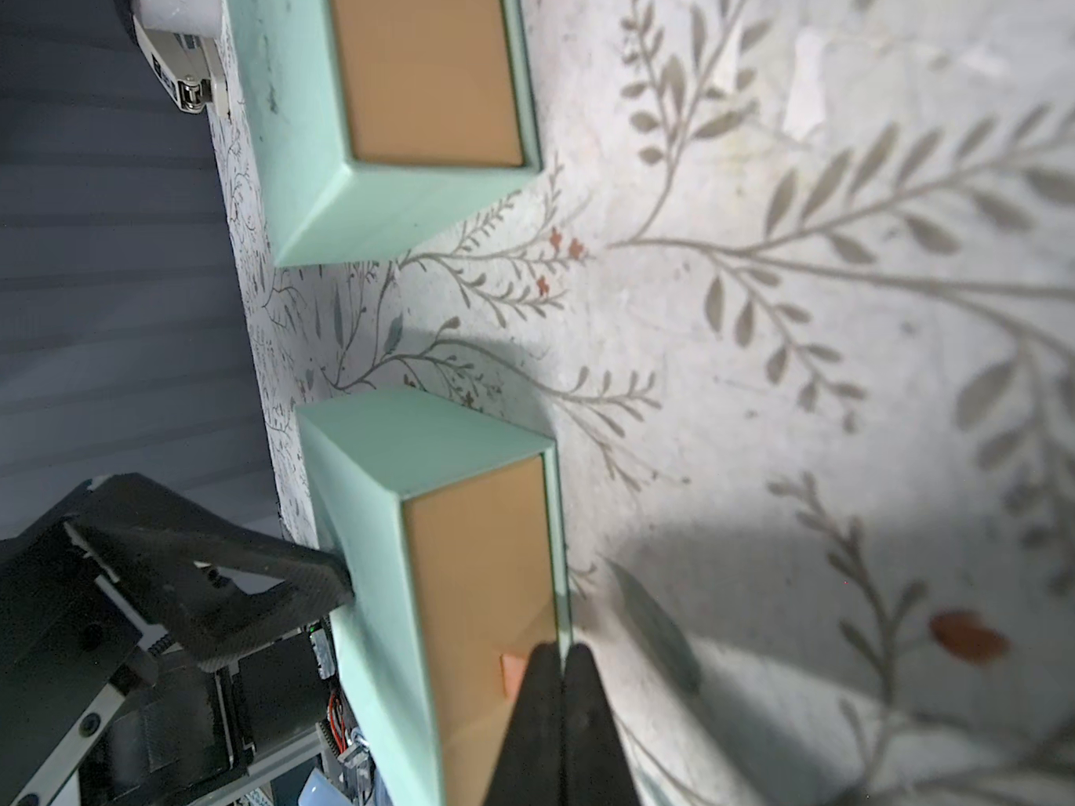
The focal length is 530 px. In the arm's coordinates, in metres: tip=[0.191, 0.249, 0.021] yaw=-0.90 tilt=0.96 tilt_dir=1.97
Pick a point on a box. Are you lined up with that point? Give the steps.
Box: at (431, 483)
Where the gripper would land if it went straight down: (629, 642)
Offset right in the image ≈ -0.025 m
Offset up in the image ≈ 0.029 m
Image right, in the arm's axes = (cos(yaw), sin(yaw)) = (cos(-0.90), sin(-0.90)) = (0.622, -0.783)
Image up, in the arm's axes = (-sin(yaw), cos(yaw)) = (0.783, 0.622)
Move = offset right × image right + offset up × image up = -0.025 × (0.622, -0.783) + 0.029 × (0.783, 0.622) = (0.007, 0.038) m
New position = tip + move = (0.191, 0.249) + (0.007, 0.038) = (0.198, 0.287) m
Length of the move = √(0.007² + 0.038²) = 0.039 m
Lined up (within 0.02 m)? 0.039 ≥ 0.02, so no
